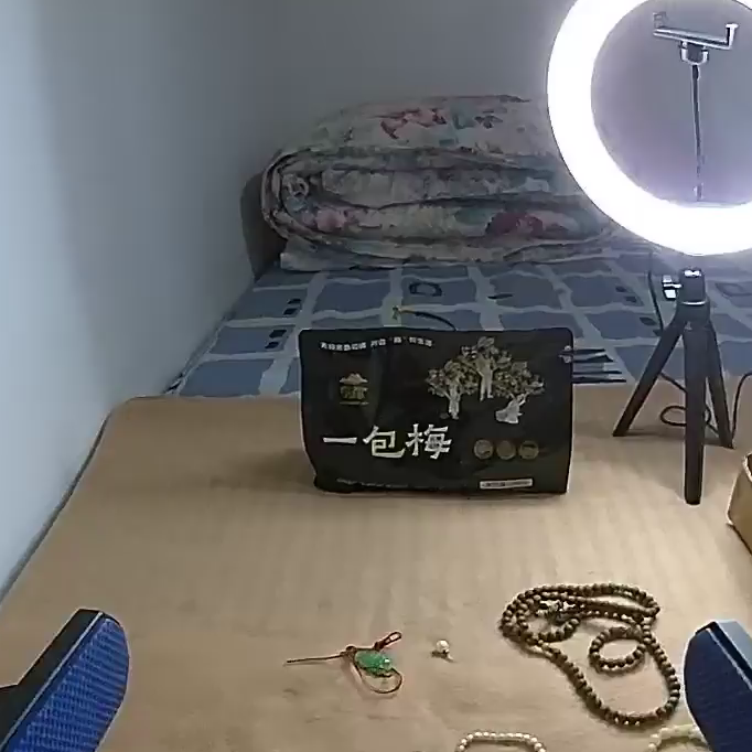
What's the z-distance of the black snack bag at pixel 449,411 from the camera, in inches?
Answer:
approximately 23.0 in
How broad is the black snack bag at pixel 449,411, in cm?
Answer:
approximately 14.1 cm
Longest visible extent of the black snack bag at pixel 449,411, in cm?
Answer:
approximately 23.5 cm
